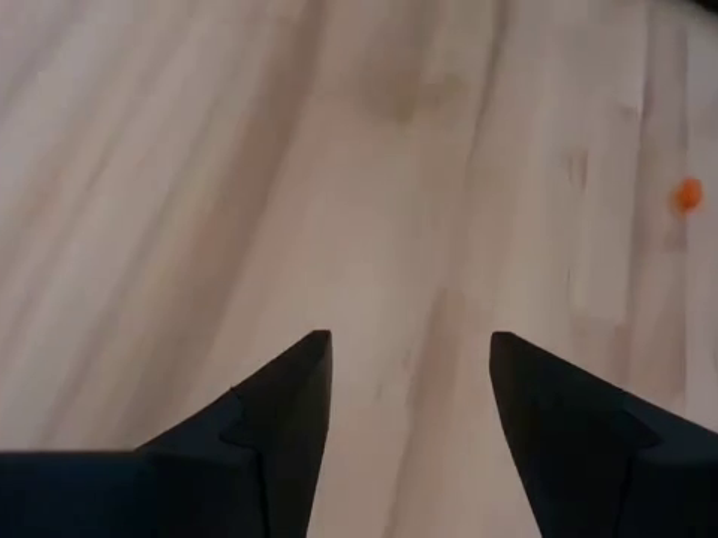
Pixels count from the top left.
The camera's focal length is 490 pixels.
Query: How far from the spot at x=385, y=504 is the spot at x=109, y=209? (in cm)
Result: The distance is about 21.1 cm.
Query: From where this photo was taken, how far away is the spot at x=325, y=57? (in cm)
Result: Close to 32.7 cm.
Query: Depth of the spot at x=370, y=208 from the viewer? (in cm)
Result: About 29.9 cm.
Query: How far do you reckon the spot at x=370, y=208 is from the spot at x=509, y=505? (in cm)
Result: Approximately 18.8 cm.
Query: distance camera the spot at x=109, y=209
(in cm)
Result: About 26.0 cm.
